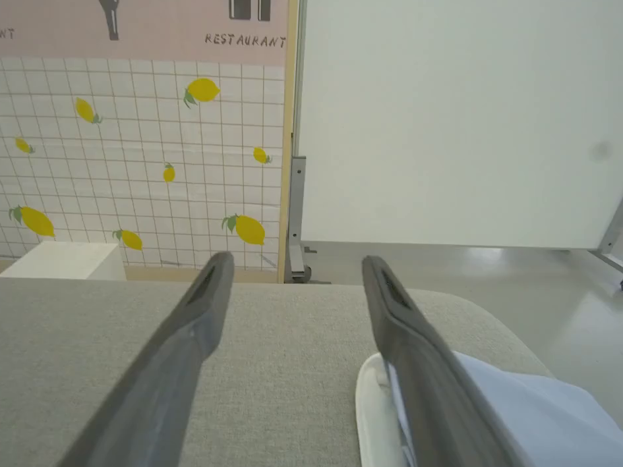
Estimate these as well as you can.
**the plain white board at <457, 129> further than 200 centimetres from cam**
no

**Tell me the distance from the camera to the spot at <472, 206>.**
113.0 centimetres

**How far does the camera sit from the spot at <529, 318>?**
101.4 centimetres

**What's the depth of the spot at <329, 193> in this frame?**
106.7 centimetres

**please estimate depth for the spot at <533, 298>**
109.9 centimetres

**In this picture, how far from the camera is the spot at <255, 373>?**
29.2 centimetres

